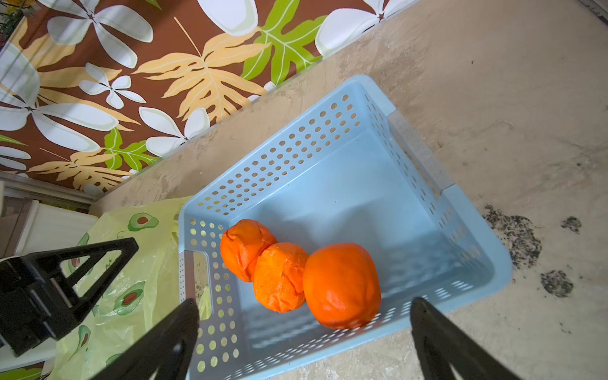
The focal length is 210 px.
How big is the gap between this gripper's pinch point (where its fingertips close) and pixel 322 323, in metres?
0.117

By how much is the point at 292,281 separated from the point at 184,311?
0.151 m

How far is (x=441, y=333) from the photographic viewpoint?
2.92 inches

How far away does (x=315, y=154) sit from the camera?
11.92 inches

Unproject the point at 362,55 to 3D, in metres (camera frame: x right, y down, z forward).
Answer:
(0.096, -0.201, 0.343)

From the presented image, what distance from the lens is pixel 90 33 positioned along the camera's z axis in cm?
33.4

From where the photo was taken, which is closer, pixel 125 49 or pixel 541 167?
pixel 541 167

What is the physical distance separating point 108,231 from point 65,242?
361 millimetres

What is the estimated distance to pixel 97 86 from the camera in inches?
16.10

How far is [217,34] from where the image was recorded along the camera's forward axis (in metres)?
0.360

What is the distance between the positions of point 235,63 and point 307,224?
12.64 inches

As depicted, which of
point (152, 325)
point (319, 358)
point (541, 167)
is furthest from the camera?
point (152, 325)

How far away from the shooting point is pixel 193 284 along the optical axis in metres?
0.262

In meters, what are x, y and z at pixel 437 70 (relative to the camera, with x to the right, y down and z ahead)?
(0.174, -0.143, 0.274)

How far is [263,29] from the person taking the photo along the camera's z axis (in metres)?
0.363

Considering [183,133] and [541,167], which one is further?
[183,133]

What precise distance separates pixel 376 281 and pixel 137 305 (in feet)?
1.019

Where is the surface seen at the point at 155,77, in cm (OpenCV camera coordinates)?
(-28.3, -20.1, 40.8)

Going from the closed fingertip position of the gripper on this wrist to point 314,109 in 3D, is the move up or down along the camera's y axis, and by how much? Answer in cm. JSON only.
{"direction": "up", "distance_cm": 13.6}

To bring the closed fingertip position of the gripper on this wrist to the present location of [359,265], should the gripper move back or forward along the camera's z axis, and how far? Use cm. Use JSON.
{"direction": "forward", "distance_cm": 9.5}

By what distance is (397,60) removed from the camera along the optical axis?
0.308 meters

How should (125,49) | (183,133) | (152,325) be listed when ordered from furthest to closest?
(183,133), (125,49), (152,325)

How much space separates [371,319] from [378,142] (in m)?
0.193

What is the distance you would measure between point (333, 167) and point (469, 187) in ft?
0.507

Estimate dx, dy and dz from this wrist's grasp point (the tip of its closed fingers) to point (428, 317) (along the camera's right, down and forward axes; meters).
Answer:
(0.048, -0.005, -0.013)

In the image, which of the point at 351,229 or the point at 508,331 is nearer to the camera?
the point at 508,331

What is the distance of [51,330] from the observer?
0.576ft
